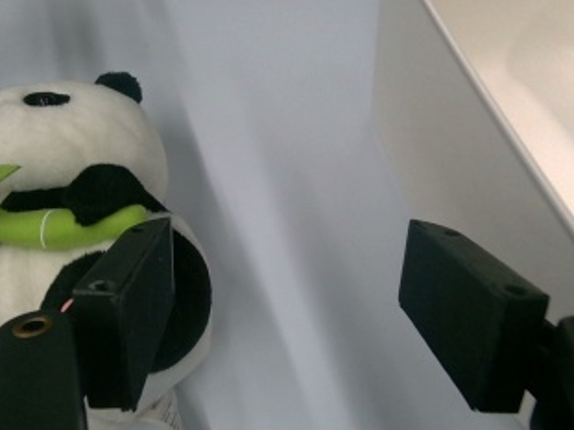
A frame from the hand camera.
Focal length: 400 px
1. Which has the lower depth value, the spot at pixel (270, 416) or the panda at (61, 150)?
That's the panda at (61, 150).
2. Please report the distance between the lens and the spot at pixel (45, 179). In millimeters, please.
Around 200 millimeters.
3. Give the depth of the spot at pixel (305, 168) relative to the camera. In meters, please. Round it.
Maybe 0.30 meters.
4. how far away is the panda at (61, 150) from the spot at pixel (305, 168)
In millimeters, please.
Close to 166 millimeters.
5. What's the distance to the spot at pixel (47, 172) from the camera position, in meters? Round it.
I'd say 0.20 meters.
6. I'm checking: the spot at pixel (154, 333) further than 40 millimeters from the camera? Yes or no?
Yes.
